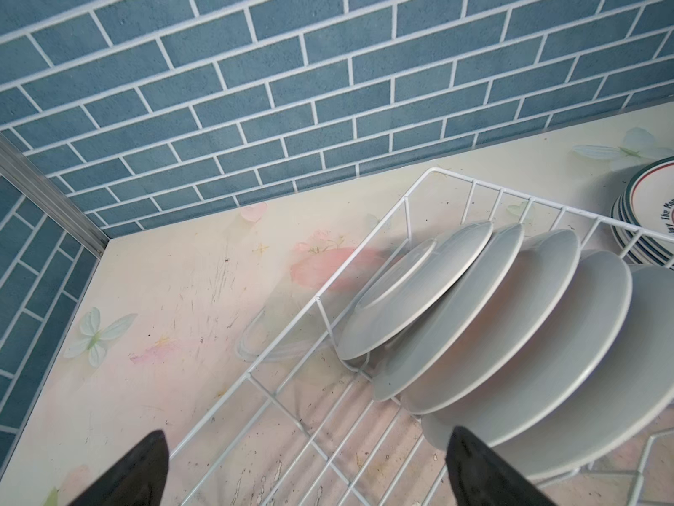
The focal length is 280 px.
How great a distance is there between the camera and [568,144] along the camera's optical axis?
0.514 meters

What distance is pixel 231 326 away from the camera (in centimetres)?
38.0

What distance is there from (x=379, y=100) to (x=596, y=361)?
440 millimetres

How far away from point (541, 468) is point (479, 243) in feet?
0.416

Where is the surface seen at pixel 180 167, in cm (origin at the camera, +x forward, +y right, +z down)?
(50.1, -28.8, -14.5)

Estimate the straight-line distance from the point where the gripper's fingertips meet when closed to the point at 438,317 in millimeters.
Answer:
134

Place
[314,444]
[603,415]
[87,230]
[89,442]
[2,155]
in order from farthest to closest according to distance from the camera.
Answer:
[87,230]
[2,155]
[89,442]
[314,444]
[603,415]

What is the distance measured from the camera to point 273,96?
452 millimetres

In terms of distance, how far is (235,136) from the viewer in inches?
19.00

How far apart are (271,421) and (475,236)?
266 mm

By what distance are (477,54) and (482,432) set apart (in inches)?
19.39

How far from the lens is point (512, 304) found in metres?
0.182

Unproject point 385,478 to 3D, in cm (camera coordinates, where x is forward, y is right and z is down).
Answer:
(25.8, 4.5, 19.8)

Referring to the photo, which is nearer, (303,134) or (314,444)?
(314,444)

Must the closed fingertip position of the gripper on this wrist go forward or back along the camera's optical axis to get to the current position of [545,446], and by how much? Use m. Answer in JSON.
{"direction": "forward", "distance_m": 0.071}

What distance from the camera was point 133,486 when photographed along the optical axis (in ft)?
0.200

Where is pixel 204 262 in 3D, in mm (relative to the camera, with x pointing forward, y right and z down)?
(462, -230, 16)

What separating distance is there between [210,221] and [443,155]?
46.0cm

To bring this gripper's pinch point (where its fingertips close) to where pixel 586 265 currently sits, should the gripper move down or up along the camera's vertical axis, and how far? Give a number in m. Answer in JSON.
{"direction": "up", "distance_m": 0.050}

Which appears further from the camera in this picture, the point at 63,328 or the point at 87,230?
the point at 87,230

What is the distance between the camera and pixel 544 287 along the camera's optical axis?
0.575ft

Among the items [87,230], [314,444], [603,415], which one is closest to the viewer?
[603,415]

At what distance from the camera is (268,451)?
0.280m

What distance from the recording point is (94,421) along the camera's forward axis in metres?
0.318

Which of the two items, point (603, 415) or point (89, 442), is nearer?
point (603, 415)

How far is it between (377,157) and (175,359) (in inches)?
18.44

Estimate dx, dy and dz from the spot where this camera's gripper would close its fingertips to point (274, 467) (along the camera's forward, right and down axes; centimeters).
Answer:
(18.2, -5.3, 14.8)
